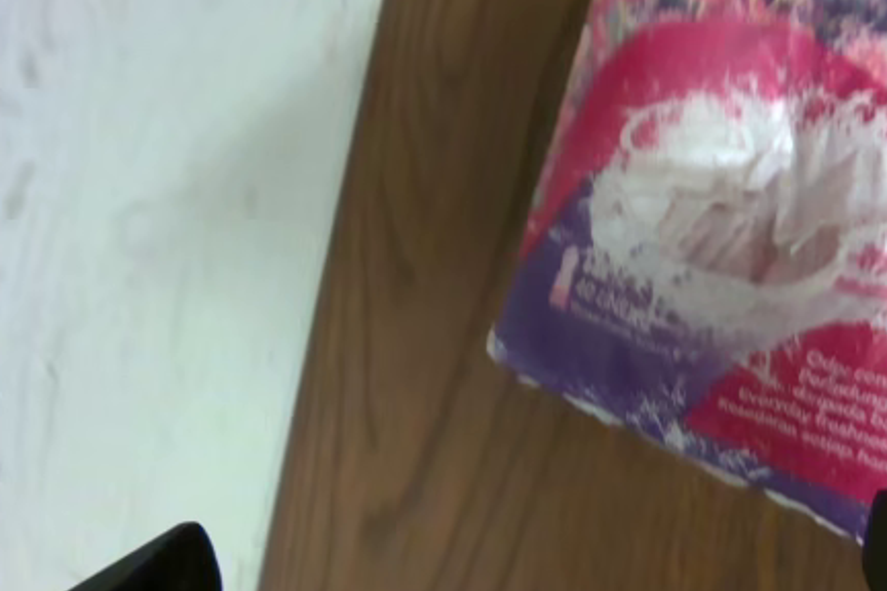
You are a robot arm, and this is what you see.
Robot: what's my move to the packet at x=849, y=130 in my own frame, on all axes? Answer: 6.9 centimetres to the right, 5.0 centimetres up and 7.3 centimetres forward from the fingertips.
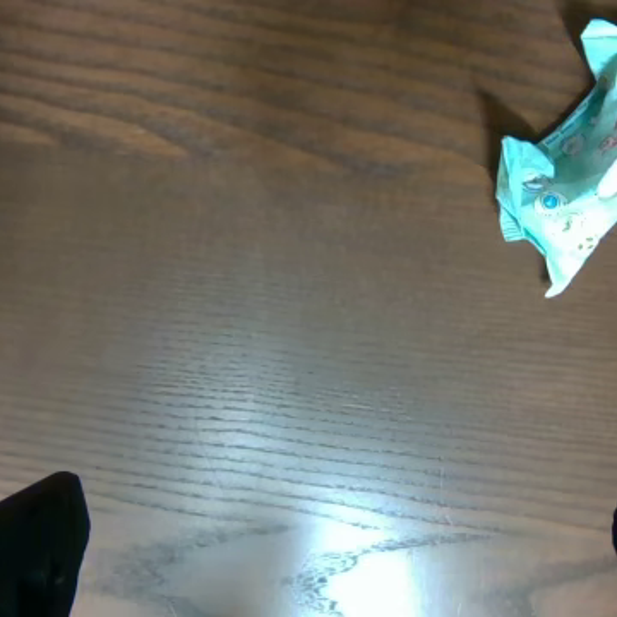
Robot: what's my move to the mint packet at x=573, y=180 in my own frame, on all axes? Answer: 9.8 centimetres to the right, 1.7 centimetres up and 16.9 centimetres forward from the fingertips.
